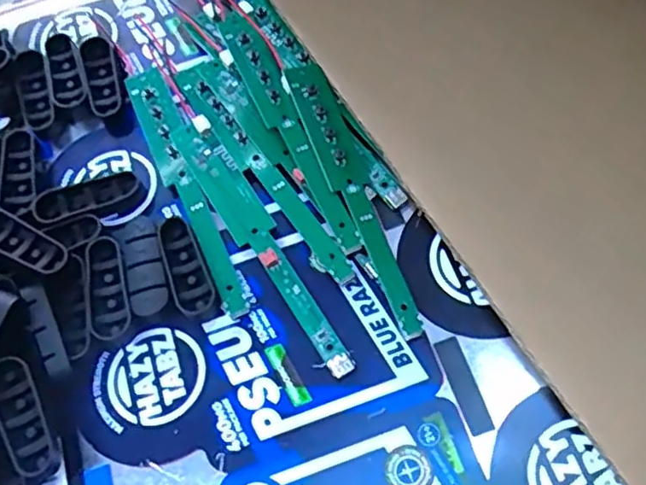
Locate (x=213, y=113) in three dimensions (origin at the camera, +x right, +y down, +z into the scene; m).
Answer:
(-0.052, -0.061, 0.322)

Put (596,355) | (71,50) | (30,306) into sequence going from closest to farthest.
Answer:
(596,355) → (30,306) → (71,50)

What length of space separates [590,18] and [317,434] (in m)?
0.243

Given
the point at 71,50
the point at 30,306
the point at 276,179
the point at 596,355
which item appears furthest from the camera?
the point at 71,50

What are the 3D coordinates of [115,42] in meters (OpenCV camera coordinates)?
(-0.107, -0.103, 0.352)

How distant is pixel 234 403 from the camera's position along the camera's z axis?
0.891ft

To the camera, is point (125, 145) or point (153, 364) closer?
point (153, 364)

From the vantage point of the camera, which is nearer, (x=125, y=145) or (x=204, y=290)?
(x=204, y=290)

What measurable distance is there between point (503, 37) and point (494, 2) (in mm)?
25

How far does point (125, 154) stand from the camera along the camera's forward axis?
0.329 metres

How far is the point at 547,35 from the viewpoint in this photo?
32.6cm

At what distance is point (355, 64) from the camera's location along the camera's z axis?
32.6 centimetres

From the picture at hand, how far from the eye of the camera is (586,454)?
246mm

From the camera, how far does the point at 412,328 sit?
274 mm

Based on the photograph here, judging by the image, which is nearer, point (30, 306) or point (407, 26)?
point (30, 306)

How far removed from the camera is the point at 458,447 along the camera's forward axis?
0.255m

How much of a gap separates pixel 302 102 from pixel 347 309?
0.101 metres

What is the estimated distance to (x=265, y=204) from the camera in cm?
30.7

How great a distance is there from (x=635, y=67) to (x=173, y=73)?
8.94 inches

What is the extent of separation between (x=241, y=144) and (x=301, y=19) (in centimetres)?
7.6

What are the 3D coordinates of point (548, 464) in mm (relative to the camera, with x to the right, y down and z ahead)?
(84, 83, 247)

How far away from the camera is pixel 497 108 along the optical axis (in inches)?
11.87

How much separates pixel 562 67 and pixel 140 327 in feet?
0.746
